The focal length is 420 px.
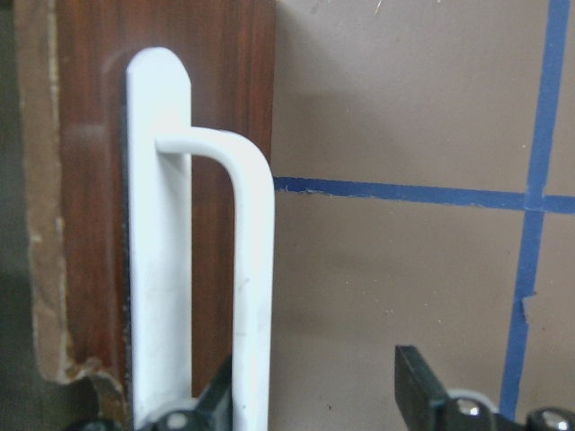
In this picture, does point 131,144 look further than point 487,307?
No

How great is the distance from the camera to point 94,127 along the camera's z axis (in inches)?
4.21

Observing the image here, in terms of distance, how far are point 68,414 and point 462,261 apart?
0.697 feet

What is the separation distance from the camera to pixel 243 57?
0.201 meters

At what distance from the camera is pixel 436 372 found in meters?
0.260

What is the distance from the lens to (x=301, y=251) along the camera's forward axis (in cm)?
27.9

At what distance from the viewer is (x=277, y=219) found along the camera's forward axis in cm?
28.2

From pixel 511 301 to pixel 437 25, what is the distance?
0.165 m

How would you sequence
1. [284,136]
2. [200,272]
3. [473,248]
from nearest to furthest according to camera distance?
[200,272], [473,248], [284,136]

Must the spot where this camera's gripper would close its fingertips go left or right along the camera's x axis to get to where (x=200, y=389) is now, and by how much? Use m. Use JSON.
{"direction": "left", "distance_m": 0.047}

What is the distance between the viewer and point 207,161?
15.7 centimetres

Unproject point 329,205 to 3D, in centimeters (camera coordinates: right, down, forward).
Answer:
(2.4, -0.5, 27.0)

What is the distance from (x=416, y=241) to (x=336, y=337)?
84 mm

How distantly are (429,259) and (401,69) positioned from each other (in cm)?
11.6

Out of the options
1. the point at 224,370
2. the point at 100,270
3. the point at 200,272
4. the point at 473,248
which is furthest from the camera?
the point at 473,248

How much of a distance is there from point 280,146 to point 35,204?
0.188 metres

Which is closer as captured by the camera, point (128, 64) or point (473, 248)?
point (128, 64)

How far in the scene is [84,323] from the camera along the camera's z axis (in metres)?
0.109

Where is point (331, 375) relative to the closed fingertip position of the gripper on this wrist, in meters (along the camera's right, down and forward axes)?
(0.016, 0.051, 0.122)

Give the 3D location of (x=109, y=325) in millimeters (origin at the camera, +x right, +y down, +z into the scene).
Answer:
(-52, 32, 117)

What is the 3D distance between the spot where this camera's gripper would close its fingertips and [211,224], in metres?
0.070

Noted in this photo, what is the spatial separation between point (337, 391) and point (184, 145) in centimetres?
22.6

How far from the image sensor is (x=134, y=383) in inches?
4.89

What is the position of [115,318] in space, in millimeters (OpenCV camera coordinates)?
(-51, 30, 119)

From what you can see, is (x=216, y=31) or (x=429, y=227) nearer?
(x=216, y=31)

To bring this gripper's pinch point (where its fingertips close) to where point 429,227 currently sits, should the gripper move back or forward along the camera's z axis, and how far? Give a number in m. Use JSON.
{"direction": "forward", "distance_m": 0.092}

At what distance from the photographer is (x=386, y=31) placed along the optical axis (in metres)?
0.246
